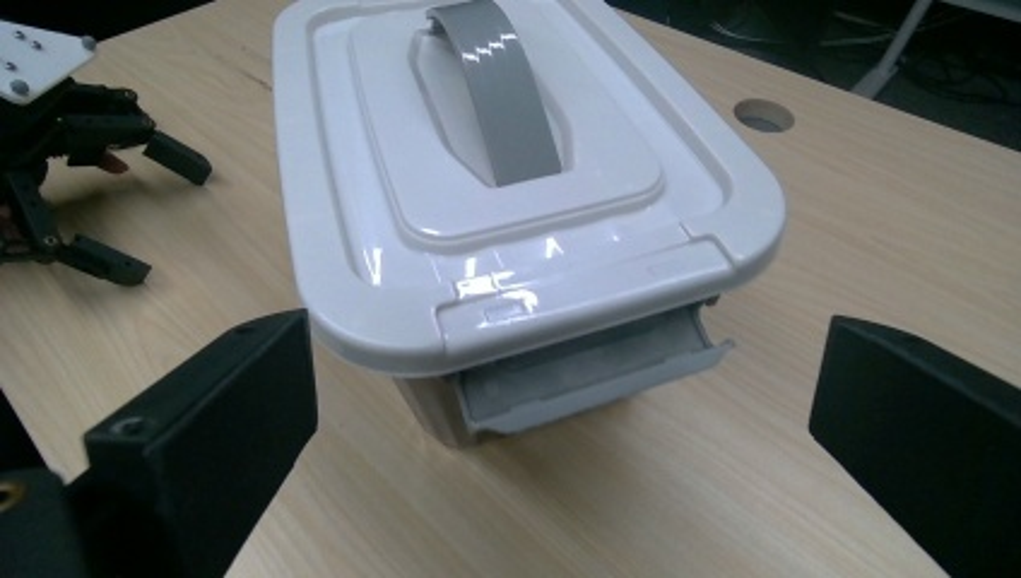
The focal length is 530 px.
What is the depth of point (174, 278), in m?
0.329
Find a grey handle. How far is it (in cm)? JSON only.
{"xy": [516, 90], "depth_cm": 18.7}
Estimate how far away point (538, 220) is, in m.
0.174
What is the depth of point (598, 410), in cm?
27.5
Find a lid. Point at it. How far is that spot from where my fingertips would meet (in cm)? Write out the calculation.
Where the fingertips would meet: at (551, 319), depth ≈ 11.2 cm
Lid: at (530, 198), depth ≈ 17.9 cm
Forward = object depth - fingertip depth = 17.9 - 11.2 = 6.7 cm
Right of the fingertips ≈ -0.2 cm
Down from the fingertips ≈ -3.7 cm
Distance = √(forward² + right² + down²) = √(6.7² + (-0.2)² + (-3.7)²) = 7.7 cm
